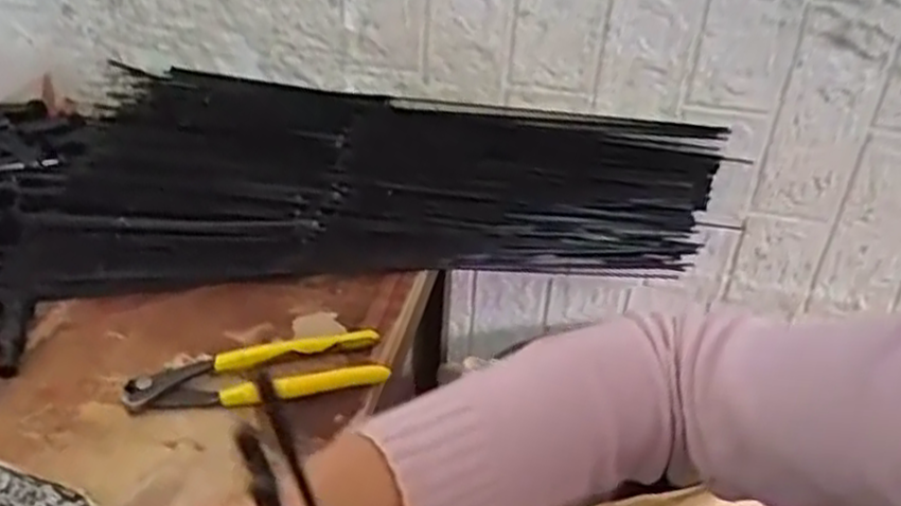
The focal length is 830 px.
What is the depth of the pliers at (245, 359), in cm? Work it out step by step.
Edges: (123, 403), (380, 364)
Actual span across the view ≈ 17.1 cm
Span in the image = √((380 - 123)² + (403 - 364)²) = 260 px
Depth = focal length · actual span / span in the image = 830 · 17.1 / 260 = 54.6 cm
